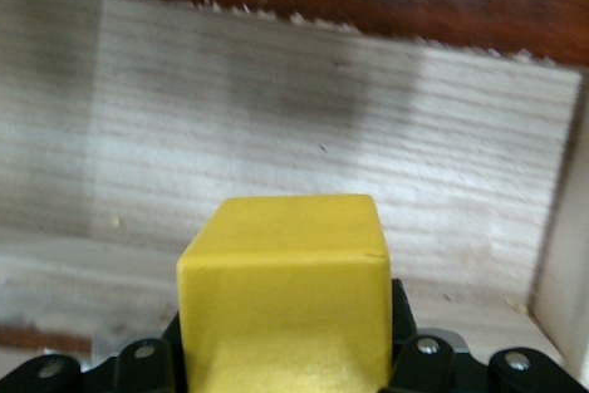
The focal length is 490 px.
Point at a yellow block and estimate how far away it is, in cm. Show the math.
Position in the image: (284, 286)
Opposite edges: (179, 314), (389, 308)
Size in the image = √((389 − 179)² + (314 − 308)²) = 210 px
True size ≈ 5.1 cm
Depth = focal length × true size ÷ size in the image = 490 × 5.1 ÷ 210 = 11.9 cm
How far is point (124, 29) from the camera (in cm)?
22.7
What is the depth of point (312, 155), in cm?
23.3
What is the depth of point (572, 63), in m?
0.142
